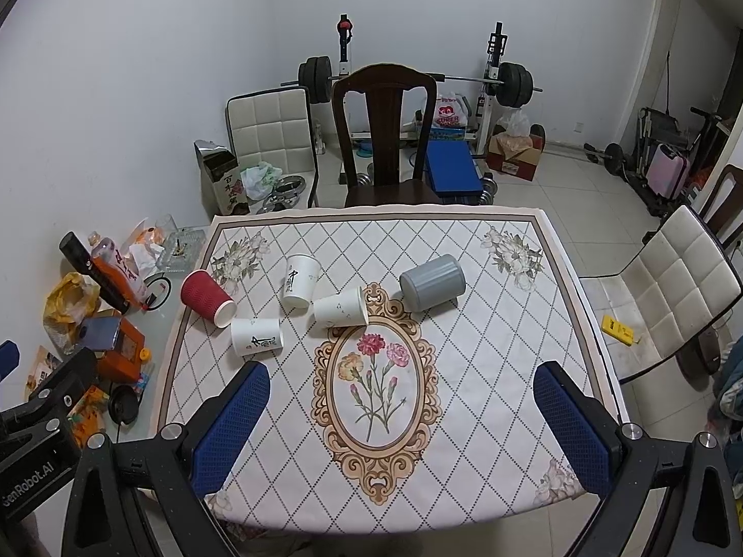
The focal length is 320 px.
Tapping the red ribbed cup at pixel column 206, row 295 on its right edge sends it which way, toward the centre or away from the centre of the image?
away from the centre
Is the grey ribbed cup at pixel column 432, row 281 the wrong answer to 'which is more to the left in this image, the grey ribbed cup at pixel column 432, row 281 or the red ribbed cup at pixel column 206, row 295?'
yes
